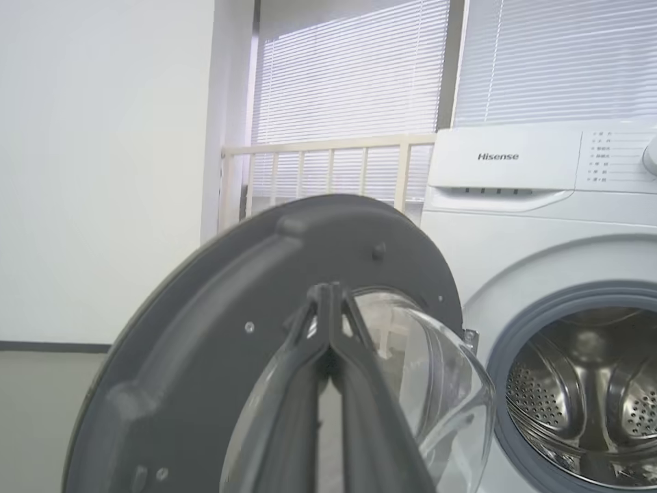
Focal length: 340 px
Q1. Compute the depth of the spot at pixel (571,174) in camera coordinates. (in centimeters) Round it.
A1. 43 centimeters.

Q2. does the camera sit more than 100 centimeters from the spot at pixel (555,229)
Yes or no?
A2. No.

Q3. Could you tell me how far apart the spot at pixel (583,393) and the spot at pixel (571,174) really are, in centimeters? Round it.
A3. 33 centimeters.

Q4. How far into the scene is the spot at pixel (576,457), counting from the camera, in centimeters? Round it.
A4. 48 centimeters.

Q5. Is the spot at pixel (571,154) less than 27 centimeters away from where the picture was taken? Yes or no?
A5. No.

